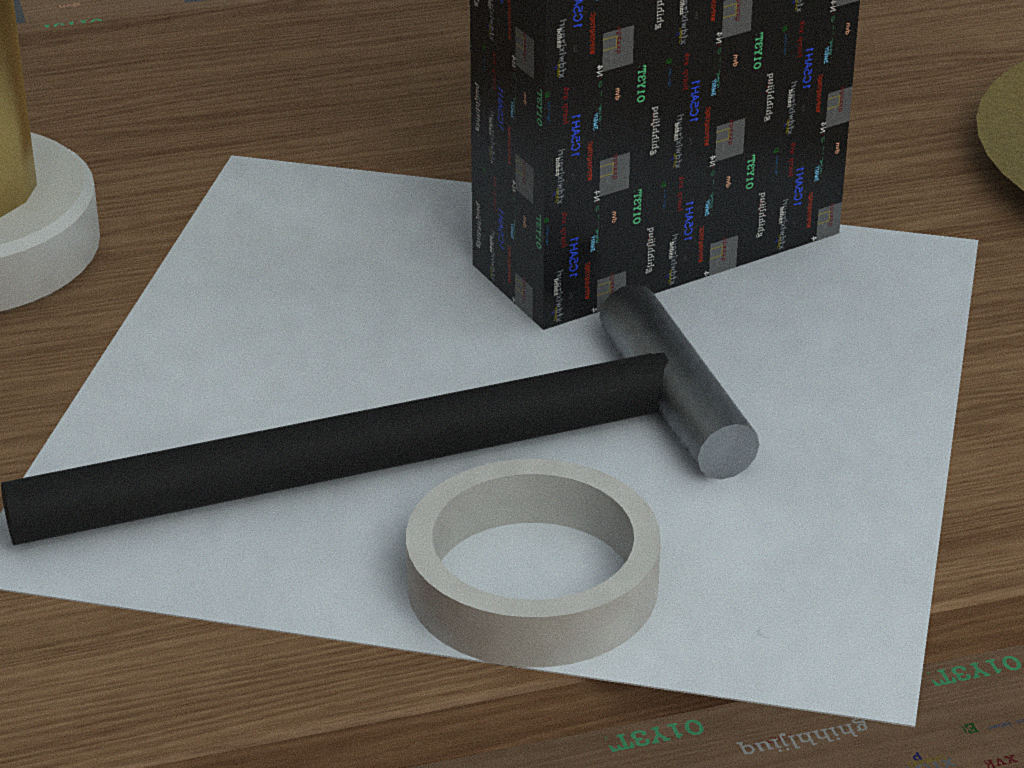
| estimated 3D distance, the point at (x=294, y=331) to the hammer located at (x=410, y=433) | 12.0 cm |
| viewer distance to the hammer located at (x=410, y=433) | 97.8 cm |
| distance camera to the point at (x=544, y=751) | 193.8 cm |
| estimated depth of the point at (x=294, y=331) | 107.6 cm |
| distance the point at (x=730, y=707) to the point at (x=800, y=77) | 98.6 cm |
| excess range of the point at (x=302, y=39) relative to the point at (x=800, y=77) | 23.0 cm |
